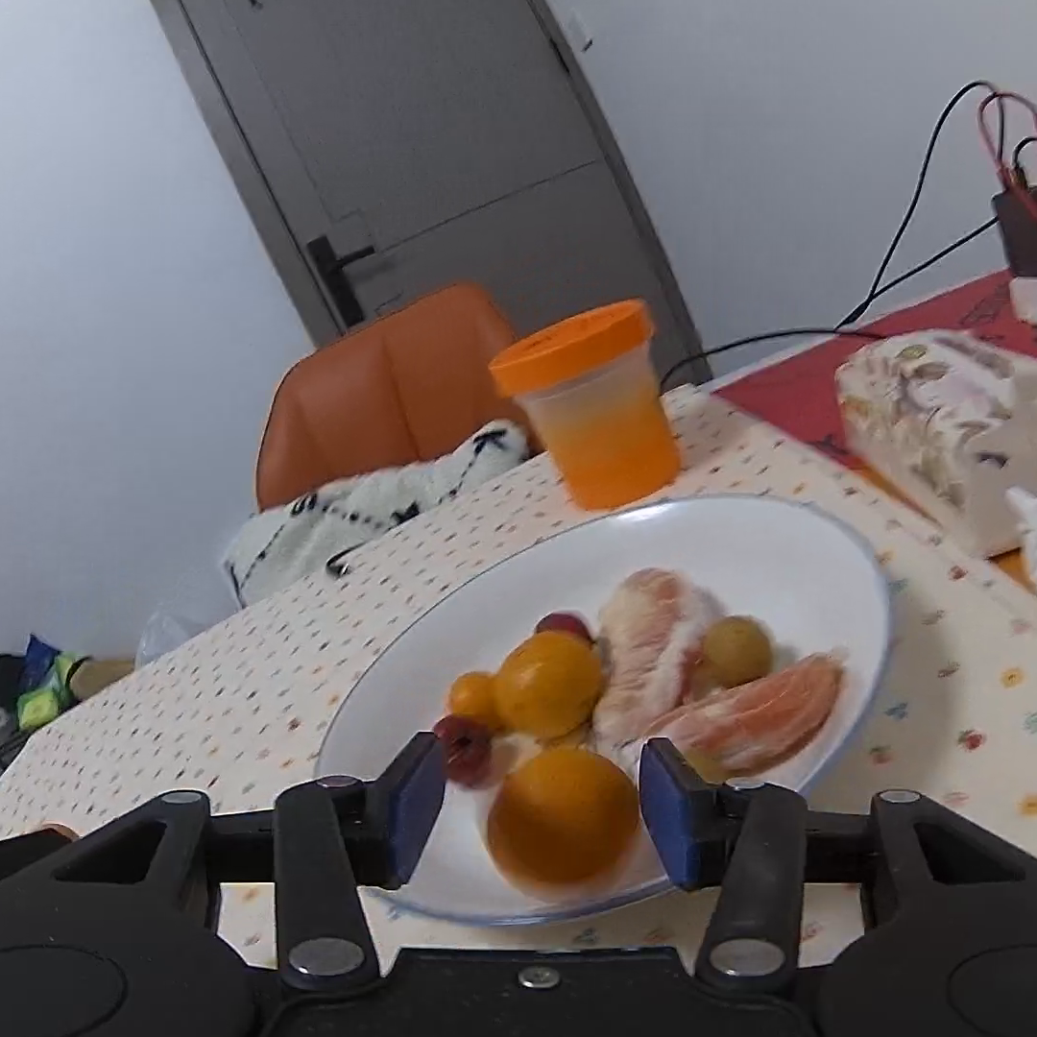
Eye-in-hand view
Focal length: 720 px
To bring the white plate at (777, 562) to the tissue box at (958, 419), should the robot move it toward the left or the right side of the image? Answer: right
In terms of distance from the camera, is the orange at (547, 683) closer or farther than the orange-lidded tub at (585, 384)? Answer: closer
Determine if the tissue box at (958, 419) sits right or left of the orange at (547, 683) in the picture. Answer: right
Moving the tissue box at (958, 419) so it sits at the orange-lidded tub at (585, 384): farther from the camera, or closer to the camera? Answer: farther
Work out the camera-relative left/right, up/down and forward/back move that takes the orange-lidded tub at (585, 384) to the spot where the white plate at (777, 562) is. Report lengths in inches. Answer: 2.5 inches to the right, 4.0 inches down, 5.4 inches back
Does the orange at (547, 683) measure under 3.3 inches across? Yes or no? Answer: yes
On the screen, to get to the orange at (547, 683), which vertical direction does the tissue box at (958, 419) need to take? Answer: down
